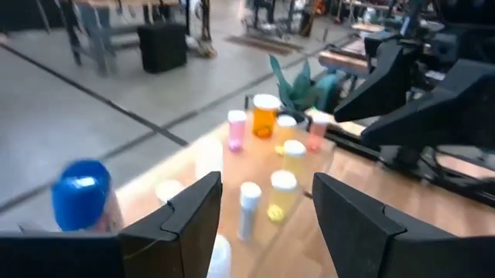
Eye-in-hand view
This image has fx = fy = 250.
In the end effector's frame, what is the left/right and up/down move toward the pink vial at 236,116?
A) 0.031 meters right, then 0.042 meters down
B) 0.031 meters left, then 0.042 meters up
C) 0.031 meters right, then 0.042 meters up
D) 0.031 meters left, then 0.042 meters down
D

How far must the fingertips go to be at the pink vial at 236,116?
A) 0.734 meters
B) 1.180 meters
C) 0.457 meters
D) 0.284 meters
D

